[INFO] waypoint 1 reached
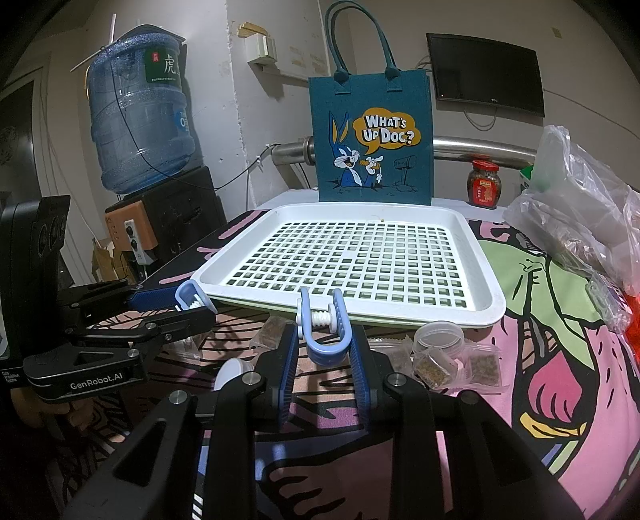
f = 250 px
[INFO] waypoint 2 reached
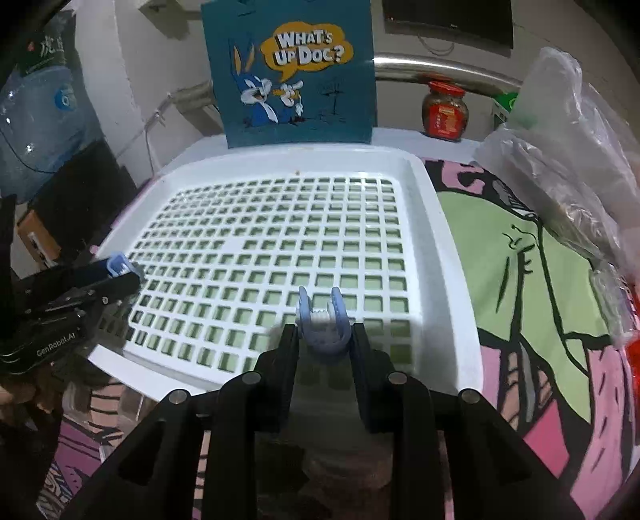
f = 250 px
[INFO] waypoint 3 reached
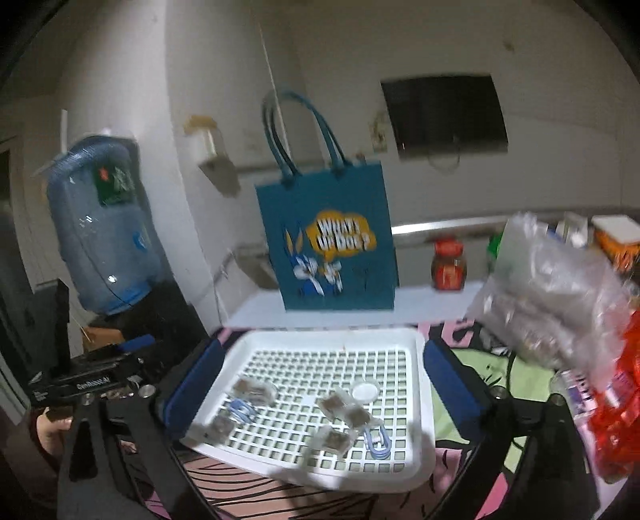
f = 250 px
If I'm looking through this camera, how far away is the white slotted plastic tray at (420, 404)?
Roughly 23.2 centimetres.
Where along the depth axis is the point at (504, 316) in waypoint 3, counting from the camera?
Depth: 29.6 centimetres.
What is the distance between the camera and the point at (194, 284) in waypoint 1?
About 17.3 centimetres from the camera.
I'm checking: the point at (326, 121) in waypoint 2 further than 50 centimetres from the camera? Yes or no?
No
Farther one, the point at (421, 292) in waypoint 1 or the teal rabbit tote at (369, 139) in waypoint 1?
The teal rabbit tote at (369, 139) in waypoint 1.
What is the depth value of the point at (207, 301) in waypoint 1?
Its depth is about 16.5 centimetres.
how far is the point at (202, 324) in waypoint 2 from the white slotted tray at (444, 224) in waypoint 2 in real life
Close to 17.1 centimetres.
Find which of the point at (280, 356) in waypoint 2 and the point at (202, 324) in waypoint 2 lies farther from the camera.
The point at (202, 324) in waypoint 2.
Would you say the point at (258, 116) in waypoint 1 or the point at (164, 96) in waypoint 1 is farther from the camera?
The point at (258, 116) in waypoint 1 is more distant.
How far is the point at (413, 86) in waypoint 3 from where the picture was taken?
About 110.7 centimetres.
